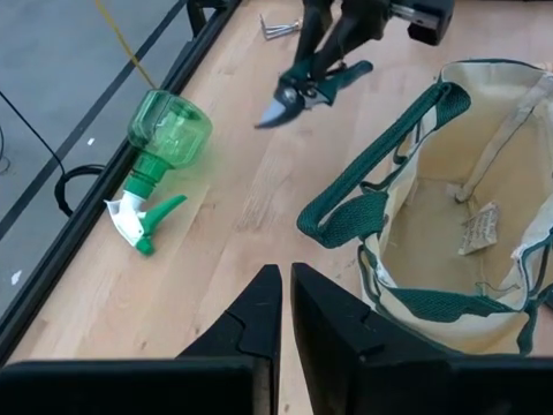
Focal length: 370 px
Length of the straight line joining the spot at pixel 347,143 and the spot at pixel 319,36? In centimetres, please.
13.5
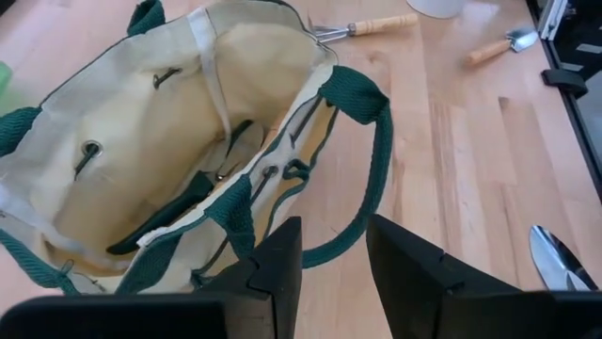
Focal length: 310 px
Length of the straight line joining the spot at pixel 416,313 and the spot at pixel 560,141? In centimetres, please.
41.3
